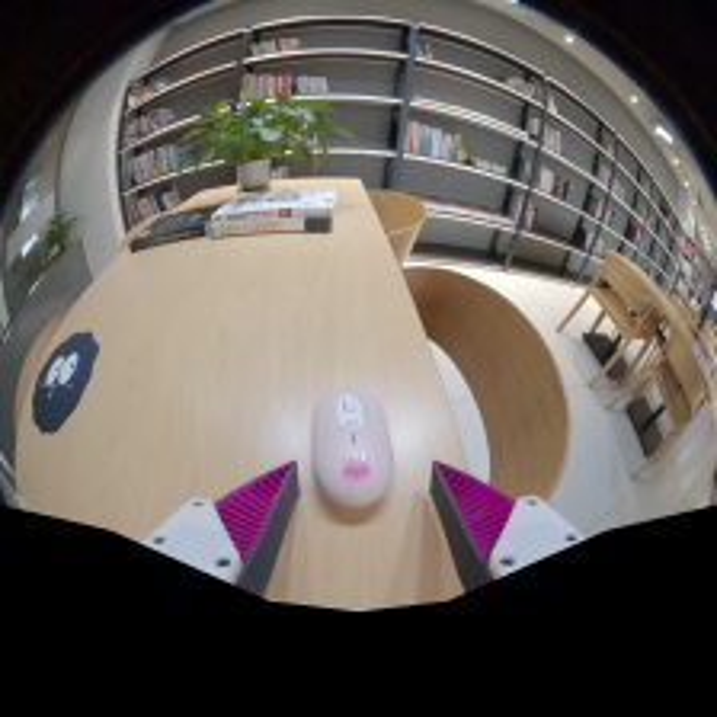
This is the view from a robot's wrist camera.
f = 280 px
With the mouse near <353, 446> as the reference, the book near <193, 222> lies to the left in the picture.
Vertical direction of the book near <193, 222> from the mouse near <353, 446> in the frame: up
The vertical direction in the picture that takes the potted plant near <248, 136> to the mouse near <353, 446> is down.
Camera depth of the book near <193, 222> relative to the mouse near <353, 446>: farther.
